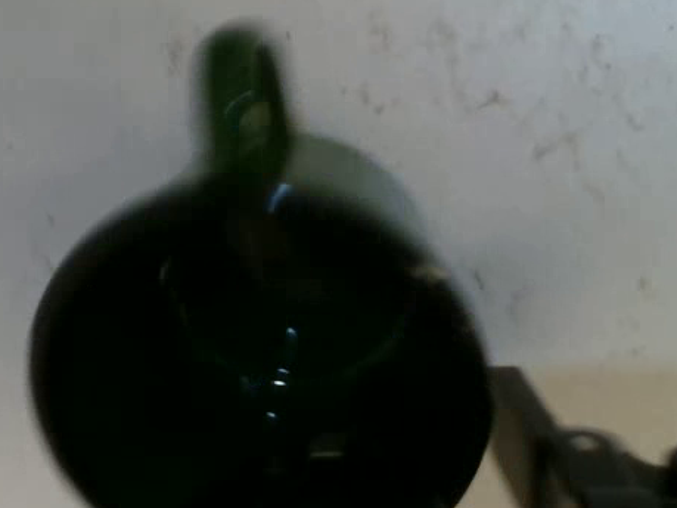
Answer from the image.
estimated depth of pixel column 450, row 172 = 9 in.
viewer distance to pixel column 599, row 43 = 8 in.
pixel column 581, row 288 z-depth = 9 in.
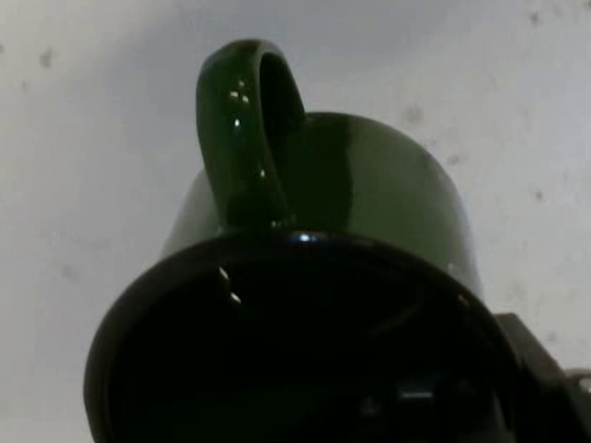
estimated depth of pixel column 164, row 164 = 15 in.
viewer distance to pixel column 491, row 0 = 13 in.
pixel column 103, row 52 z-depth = 16 in.
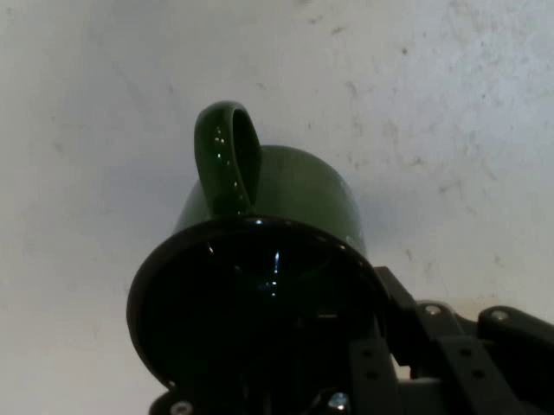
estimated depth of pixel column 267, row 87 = 10 in.
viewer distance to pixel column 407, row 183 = 10 in.
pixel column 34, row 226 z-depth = 13 in.
